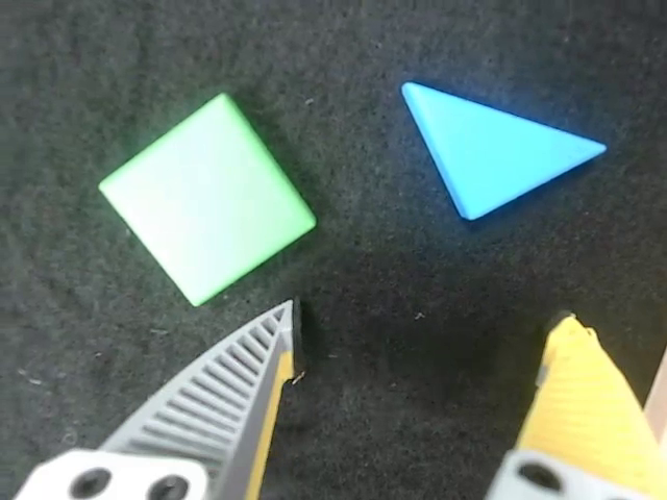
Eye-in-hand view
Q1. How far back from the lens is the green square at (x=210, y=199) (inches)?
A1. In this image, the depth of the green square at (x=210, y=199) is roughly 4.2 inches.

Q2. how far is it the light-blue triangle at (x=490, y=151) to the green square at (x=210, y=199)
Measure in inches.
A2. The light-blue triangle at (x=490, y=151) and the green square at (x=210, y=199) are 2.5 inches apart.

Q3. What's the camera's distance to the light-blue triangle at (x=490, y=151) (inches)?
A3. The image puts the light-blue triangle at (x=490, y=151) at a depth of 4.2 inches.

